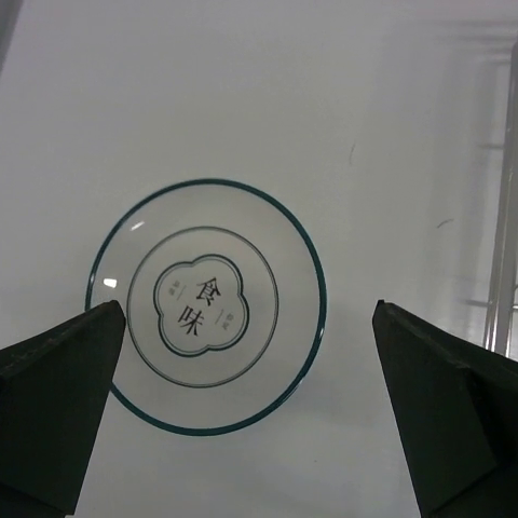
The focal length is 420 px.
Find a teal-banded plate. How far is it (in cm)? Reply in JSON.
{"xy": [212, 270], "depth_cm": 31.8}
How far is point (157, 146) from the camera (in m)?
0.353
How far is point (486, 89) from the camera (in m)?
0.302
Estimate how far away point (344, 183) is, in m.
0.311
